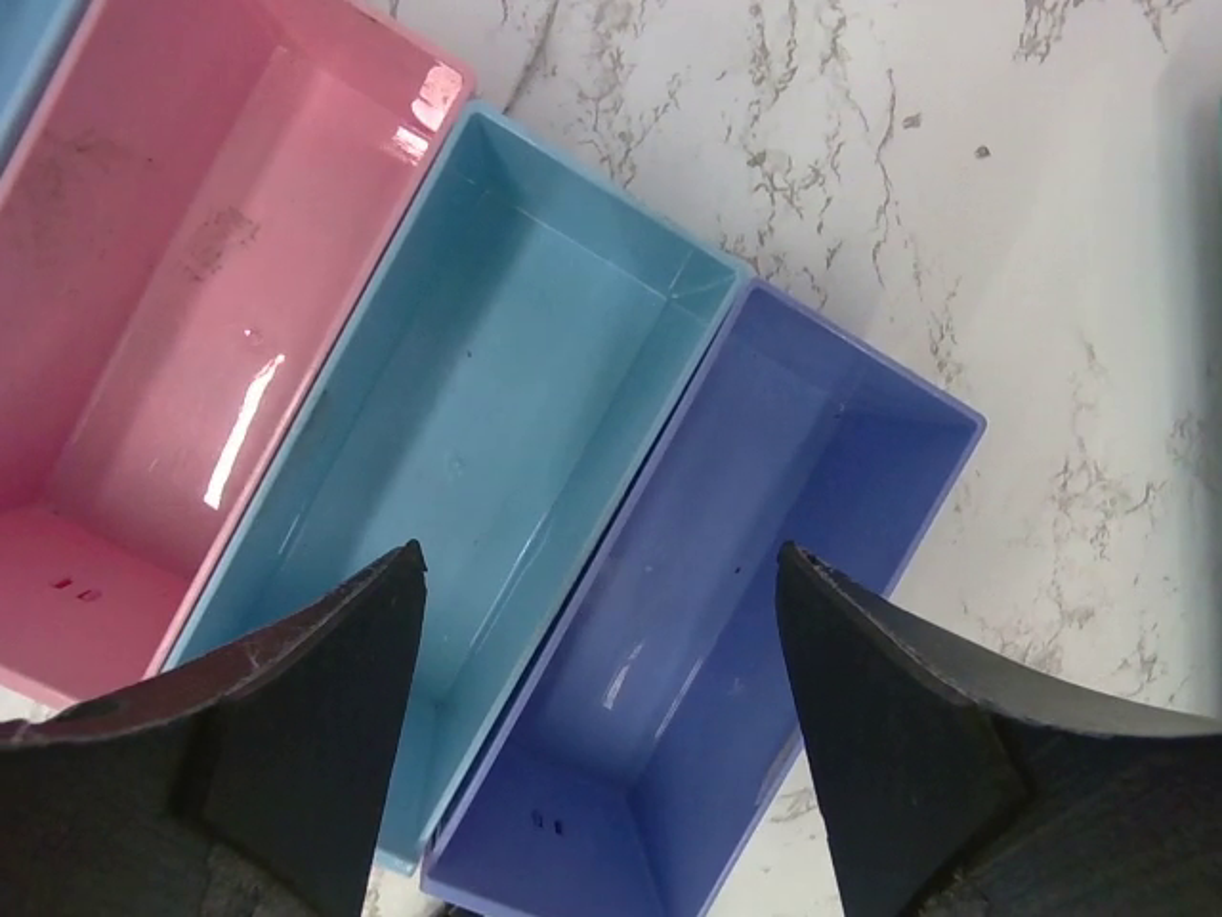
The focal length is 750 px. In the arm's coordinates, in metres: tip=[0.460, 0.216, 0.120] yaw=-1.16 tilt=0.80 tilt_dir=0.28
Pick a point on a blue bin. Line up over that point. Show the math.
Blue bin: at (516, 440)
Where the gripper would land: (581, 536)
Error right in the image: about -0.014 m
Error up in the image: about 0.020 m
Image right, in the arm's axes = (cos(yaw), sin(yaw)) = (cos(-1.16), sin(-1.16)) = (0.399, -0.917)
Image up, in the arm's axes = (-sin(yaw), cos(yaw)) = (0.917, 0.399)
Move = error right * image right + error up * image up = -0.014 * (0.399, -0.917) + 0.020 * (0.917, 0.399) = (0.013, 0.021) m
Goal = tip + move = (0.460, 0.216) + (0.013, 0.021) = (0.473, 0.237) m
Distance to move = sqrt(0.013^2 + 0.021^2) = 0.025 m
Already lined up (within 0.02 m)? 0.025 >= 0.02, so no
